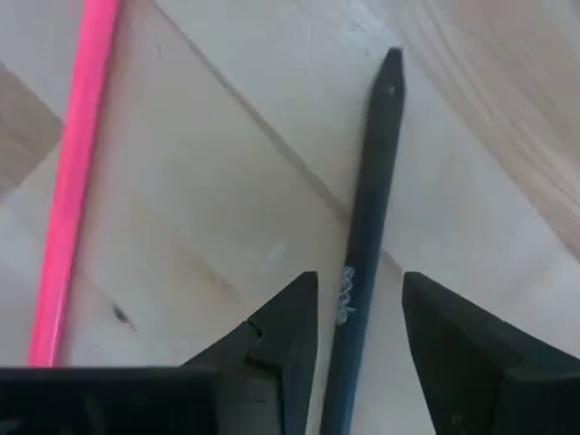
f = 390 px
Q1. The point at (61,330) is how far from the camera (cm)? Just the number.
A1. 13.4

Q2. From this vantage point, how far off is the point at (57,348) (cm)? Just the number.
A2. 13.5

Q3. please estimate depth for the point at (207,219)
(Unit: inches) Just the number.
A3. 4.9

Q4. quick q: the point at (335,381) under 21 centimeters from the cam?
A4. Yes.

